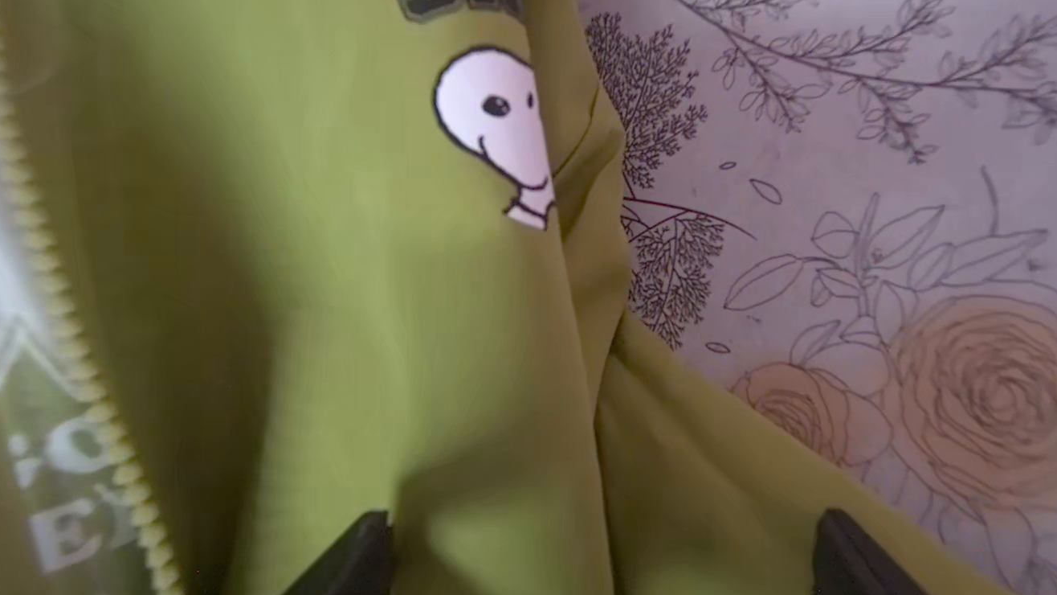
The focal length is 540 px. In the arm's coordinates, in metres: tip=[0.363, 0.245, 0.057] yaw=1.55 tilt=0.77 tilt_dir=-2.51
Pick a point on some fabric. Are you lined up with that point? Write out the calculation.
Fabric: at (282, 146)
Where the gripper would land, going straight down: (644, 510)
Error right in the picture ≈ -0.036 m
Error up in the picture ≈ 0.062 m
Picture right, in the arm's axes = (cos(yaw), sin(yaw)) = (cos(1.55), sin(1.55)) = (0.021, 1.000)
Picture up, in the arm's axes = (-sin(yaw), cos(yaw)) = (-1.000, 0.021)
Move = error right × picture right + error up × picture up = -0.036 × (0.021, 1.000) + 0.062 × (-1.000, 0.021) = (-0.063, -0.035) m
New position = tip + move = (0.363, 0.245) + (-0.063, -0.035) = (0.300, 0.210) m
Distance to move = √((-0.063)² + (-0.035)²) = 0.072 m
Lined up (within 0.02 m)? 0.072 ≥ 0.02, so no
